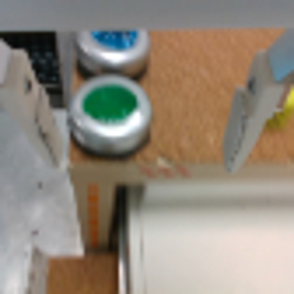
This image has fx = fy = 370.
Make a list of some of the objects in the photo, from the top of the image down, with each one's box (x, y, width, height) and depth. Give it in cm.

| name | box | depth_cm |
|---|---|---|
| silver tin with blue top | [77, 32, 73, 45] | 32.6 |
| black keyboard | [0, 32, 63, 66] | 195.1 |
| silver tin with green top | [70, 74, 80, 80] | 28.9 |

